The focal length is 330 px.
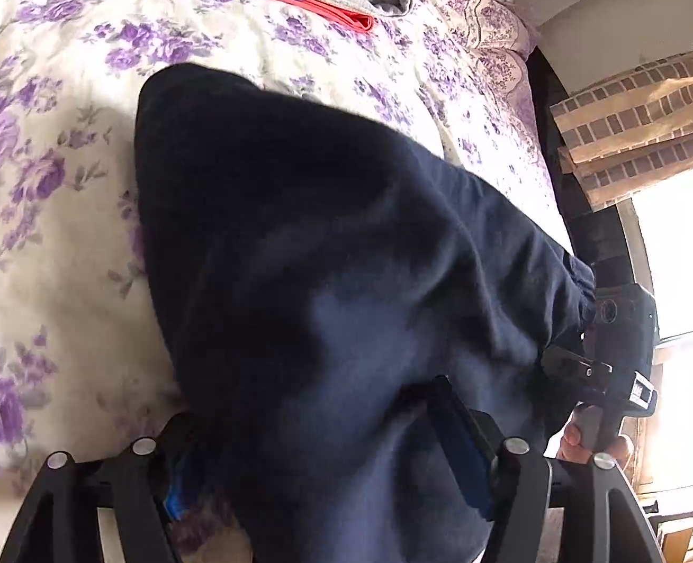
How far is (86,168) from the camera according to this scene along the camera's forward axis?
83 millimetres

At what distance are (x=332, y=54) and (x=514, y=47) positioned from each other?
686 millimetres

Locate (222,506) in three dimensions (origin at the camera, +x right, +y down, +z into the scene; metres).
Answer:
(-0.043, 0.079, 0.089)

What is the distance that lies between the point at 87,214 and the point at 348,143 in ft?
0.288

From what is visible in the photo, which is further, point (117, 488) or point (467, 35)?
point (467, 35)

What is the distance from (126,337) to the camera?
8.5 cm

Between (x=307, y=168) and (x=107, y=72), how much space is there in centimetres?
11.0

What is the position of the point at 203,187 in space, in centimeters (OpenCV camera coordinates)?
(-3.8, -2.6, 8.0)

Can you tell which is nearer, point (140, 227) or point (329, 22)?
point (140, 227)

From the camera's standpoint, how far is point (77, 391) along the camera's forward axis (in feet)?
0.227

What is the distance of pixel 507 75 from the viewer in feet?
1.938

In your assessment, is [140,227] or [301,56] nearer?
[140,227]

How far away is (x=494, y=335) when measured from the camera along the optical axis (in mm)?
131

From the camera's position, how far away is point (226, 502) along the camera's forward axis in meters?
0.090

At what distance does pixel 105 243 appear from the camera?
3.37 inches

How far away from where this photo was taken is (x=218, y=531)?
84 mm

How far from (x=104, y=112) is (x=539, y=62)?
3.376 ft

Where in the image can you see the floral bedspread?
(15, 216)

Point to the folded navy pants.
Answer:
(334, 279)
